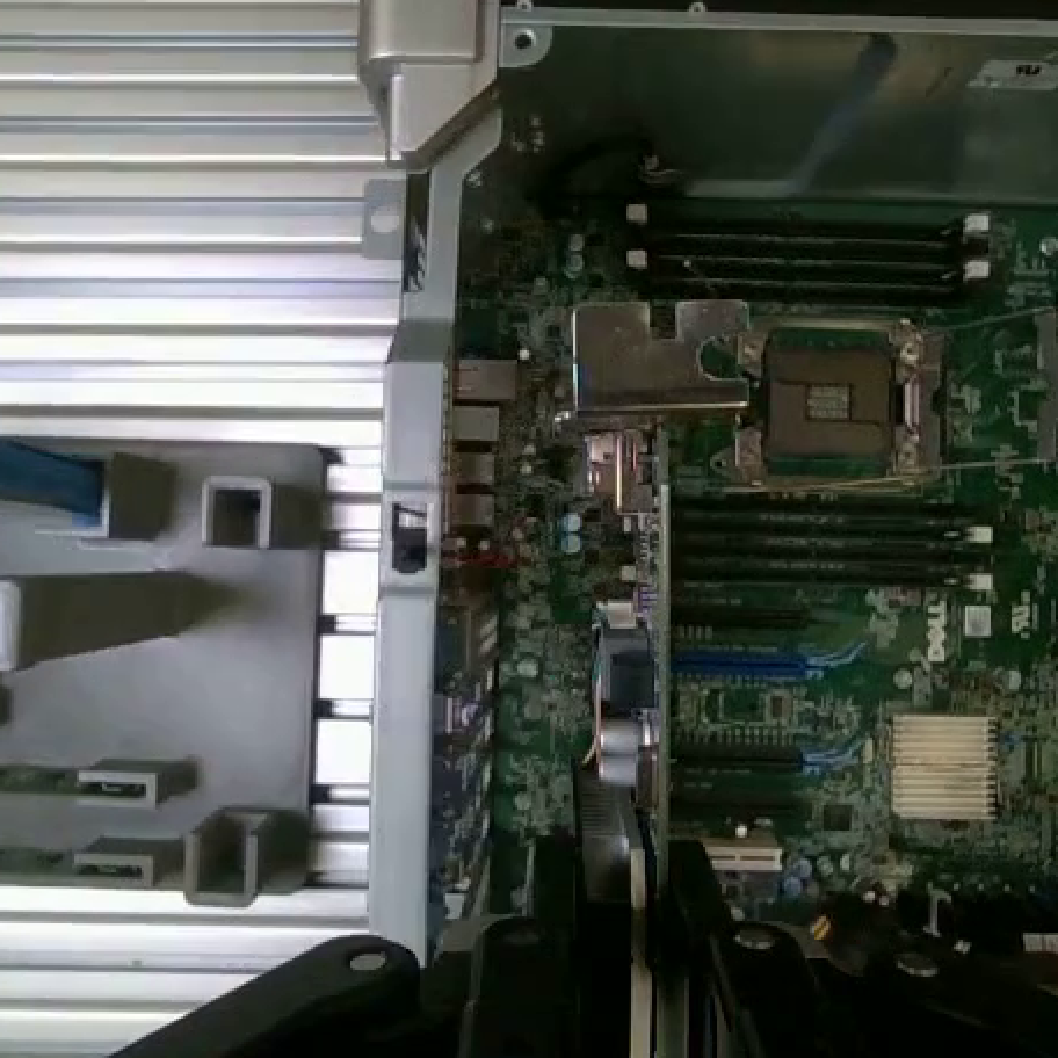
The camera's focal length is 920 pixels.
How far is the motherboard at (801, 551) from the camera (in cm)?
40.7
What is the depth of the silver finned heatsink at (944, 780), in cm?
40.3
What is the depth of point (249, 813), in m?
0.409
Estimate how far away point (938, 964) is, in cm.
9.5
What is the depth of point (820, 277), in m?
0.407
